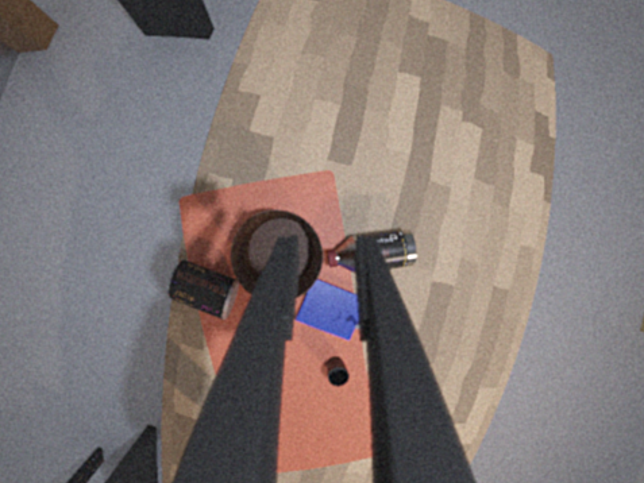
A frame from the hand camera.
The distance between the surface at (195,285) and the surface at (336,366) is 0.275 m.
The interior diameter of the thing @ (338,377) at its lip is 0.034 m.
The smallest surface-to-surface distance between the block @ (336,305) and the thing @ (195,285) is 0.115 m.
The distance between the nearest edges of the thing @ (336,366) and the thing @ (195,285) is 0.198 m.
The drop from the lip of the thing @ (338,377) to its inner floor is 0.056 m.
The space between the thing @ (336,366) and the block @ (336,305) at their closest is 0.041 m.
